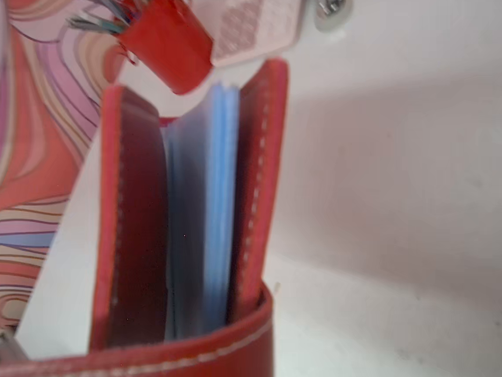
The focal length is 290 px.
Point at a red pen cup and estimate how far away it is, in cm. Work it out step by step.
Location: (168, 39)
Endpoints: (143, 10), (211, 68)
Size in pixels = √((211 − 143)² + (68 − 10)²) = 89 px
Actual size ≈ 11.0 cm
Distance = focal length × actual size / size in pixels = 290 × 11.0 / 89 = 35.8 cm
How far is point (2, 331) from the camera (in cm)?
54.2
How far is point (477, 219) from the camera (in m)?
0.188
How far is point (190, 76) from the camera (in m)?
0.412
